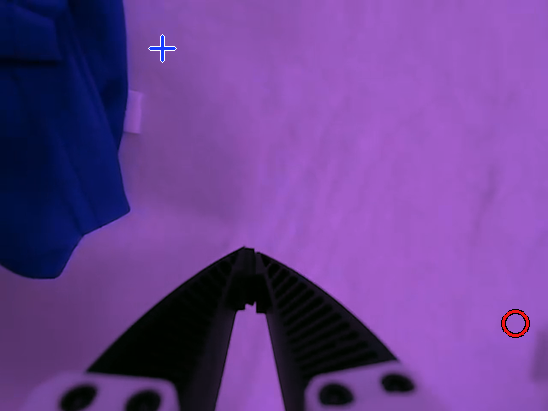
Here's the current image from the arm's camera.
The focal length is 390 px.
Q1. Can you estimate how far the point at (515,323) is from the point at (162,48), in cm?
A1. 16.0 cm

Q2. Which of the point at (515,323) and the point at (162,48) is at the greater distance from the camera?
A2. the point at (515,323)

